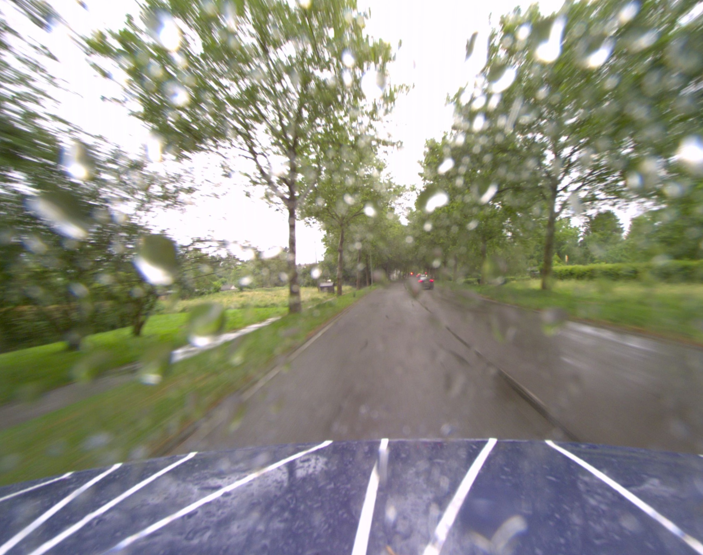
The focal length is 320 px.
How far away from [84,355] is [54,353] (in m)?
1.71

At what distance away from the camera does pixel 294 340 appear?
27.0 ft

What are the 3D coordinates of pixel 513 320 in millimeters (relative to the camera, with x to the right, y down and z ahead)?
(5676, 1509, 10573)

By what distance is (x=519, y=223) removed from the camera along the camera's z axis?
26.1m

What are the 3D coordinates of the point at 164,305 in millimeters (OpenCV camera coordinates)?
(-21289, 3261, 39646)

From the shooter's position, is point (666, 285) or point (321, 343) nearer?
point (321, 343)

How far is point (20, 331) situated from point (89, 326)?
19.8 ft

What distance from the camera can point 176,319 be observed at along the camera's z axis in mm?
28940

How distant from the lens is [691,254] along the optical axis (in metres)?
26.7

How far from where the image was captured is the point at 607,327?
7784 millimetres

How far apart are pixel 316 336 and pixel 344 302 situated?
10.9 meters

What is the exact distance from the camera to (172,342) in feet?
58.3

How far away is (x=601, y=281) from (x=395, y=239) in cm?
2790

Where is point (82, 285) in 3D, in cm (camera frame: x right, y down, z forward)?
(-1202, 34, 1594)

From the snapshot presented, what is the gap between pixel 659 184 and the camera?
13183 mm

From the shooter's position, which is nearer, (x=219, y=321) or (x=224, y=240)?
(x=224, y=240)

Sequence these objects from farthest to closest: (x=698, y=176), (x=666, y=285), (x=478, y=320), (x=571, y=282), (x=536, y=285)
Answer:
(x=536, y=285) → (x=571, y=282) → (x=666, y=285) → (x=698, y=176) → (x=478, y=320)

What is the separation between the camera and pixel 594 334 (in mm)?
7556

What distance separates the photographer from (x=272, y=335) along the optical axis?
9474 millimetres

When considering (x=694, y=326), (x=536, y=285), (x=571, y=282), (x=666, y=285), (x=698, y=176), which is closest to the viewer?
(x=694, y=326)

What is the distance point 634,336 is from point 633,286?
26.5 metres

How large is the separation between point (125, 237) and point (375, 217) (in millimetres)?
22081

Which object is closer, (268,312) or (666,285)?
(666,285)
